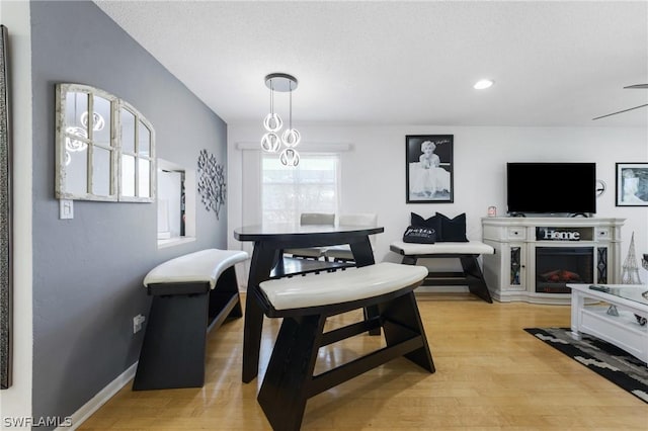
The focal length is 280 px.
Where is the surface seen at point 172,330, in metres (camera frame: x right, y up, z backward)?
(-0.90, -0.68, -1.66)

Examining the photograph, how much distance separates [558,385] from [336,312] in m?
1.47

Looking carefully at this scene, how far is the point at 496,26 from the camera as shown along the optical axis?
5.63ft

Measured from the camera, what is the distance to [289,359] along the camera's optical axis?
140 cm

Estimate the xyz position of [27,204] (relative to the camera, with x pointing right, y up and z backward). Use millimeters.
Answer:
(-1236, 44, -1168)

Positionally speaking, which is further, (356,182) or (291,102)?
(356,182)

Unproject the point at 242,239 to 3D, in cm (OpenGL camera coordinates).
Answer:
(-46, -13, -157)

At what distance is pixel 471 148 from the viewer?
12.4 ft

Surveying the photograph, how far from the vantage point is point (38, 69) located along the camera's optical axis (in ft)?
3.94

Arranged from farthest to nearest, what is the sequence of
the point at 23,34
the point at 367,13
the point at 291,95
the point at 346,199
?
the point at 346,199, the point at 291,95, the point at 367,13, the point at 23,34

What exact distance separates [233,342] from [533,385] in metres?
2.06

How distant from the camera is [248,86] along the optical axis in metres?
2.55

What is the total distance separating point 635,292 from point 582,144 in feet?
8.42

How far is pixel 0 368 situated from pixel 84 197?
768 millimetres

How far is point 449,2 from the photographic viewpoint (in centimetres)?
152

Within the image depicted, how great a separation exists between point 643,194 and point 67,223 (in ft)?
19.8

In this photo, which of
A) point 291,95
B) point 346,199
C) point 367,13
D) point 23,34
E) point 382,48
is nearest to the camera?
point 23,34

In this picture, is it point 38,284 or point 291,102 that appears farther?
point 291,102

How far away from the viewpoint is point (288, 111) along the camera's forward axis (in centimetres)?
326

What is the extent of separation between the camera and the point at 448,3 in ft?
5.00

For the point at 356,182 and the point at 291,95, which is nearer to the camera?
the point at 291,95

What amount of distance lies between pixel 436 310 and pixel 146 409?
265 cm

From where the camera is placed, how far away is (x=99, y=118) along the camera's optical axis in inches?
60.6
